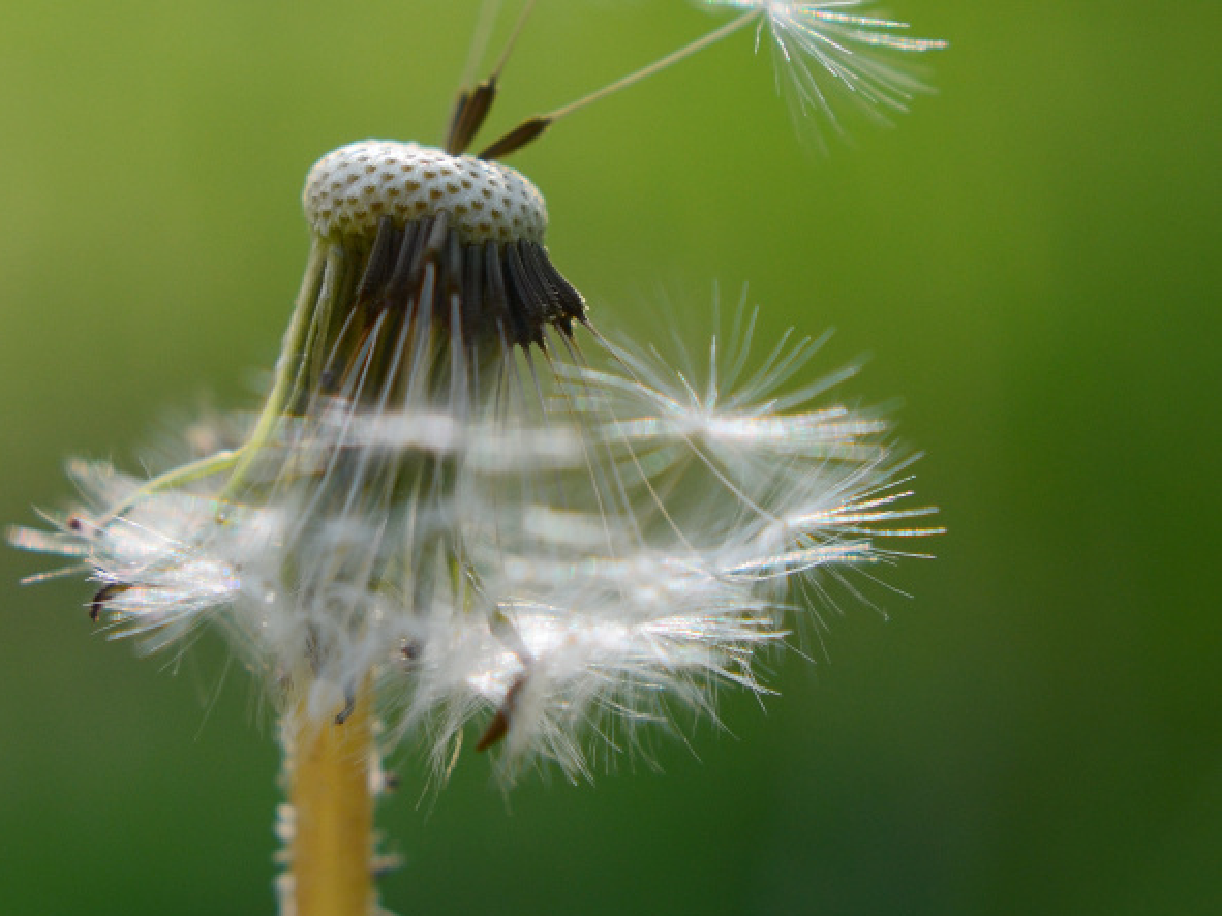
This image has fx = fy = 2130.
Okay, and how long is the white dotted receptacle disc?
1.0 centimetres
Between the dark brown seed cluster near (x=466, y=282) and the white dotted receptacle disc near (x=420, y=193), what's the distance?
0.5 centimetres
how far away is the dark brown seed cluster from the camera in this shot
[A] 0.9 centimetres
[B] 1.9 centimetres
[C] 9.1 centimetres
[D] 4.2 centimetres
[C] 9.1 centimetres
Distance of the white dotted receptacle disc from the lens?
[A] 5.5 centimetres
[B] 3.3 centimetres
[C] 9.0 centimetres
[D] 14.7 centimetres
[C] 9.0 centimetres
